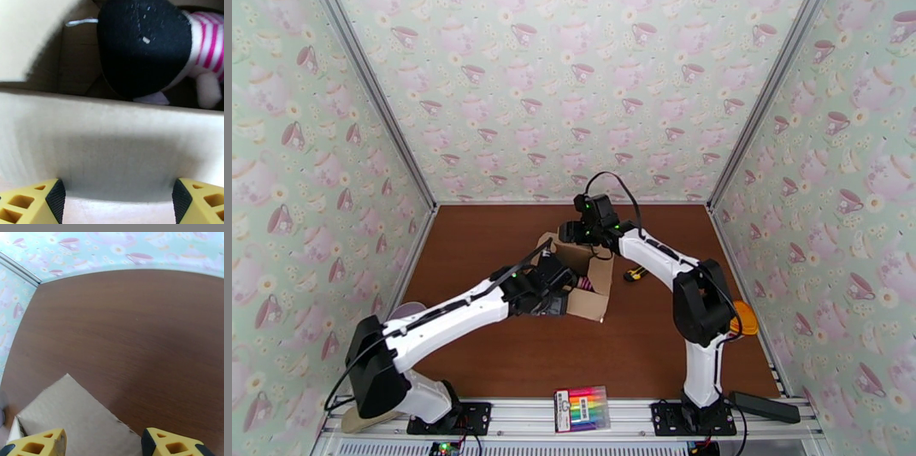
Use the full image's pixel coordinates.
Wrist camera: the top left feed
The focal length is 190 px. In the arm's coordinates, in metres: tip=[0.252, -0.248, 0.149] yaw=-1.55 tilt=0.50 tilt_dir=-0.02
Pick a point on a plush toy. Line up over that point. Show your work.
Plush toy: at (143, 52)
Spot straight below the gripper: (125, 185)
Error right in the picture ≈ 0.016 m
Error up in the picture ≈ 0.080 m
Picture right, in the arm's axes = (cos(yaw), sin(yaw)) = (cos(-1.55), sin(-1.55)) = (0.021, -1.000)
Picture up, in the arm's axes = (-sin(yaw), cos(yaw)) = (1.000, 0.021)
Move = error right × picture right + error up × picture up = 0.016 × (0.021, -1.000) + 0.080 × (1.000, 0.021) = (0.080, -0.014) m
Goal = tip + move = (0.252, -0.248) + (0.080, -0.014) = (0.332, -0.262) m
Distance to move = √(0.080² + (-0.014)²) = 0.081 m
Lined up already (within 0.02 m)? 0.081 ≥ 0.02, so no
